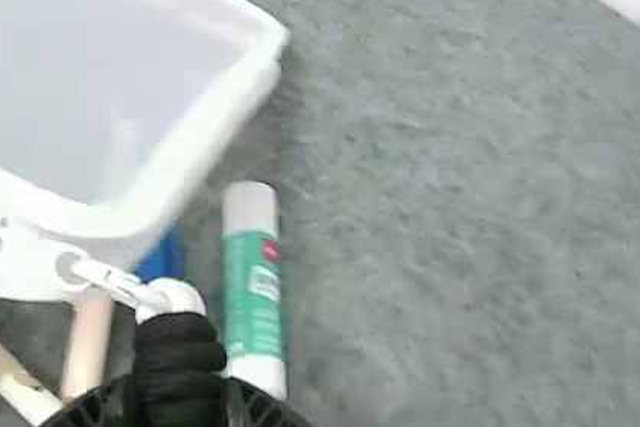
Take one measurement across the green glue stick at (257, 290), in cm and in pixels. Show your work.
True span: about 2.0 cm
Opposite edges: (224, 292), (281, 289)
Apparent span = sqrt((281 - 224)^2 + (292 - 289)^2) = 57 px
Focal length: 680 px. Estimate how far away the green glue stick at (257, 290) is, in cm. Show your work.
Depth = focal length * true span / apparent span = 680 * 2.0 / 57 = 23.9 cm
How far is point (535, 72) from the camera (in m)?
0.32
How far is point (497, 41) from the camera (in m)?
0.32
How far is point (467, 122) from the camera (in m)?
0.29
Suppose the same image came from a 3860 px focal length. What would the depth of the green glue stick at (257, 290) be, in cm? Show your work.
Depth = focal length * true span / apparent span = 3860 * 2.0 / 57 = 135.4 cm
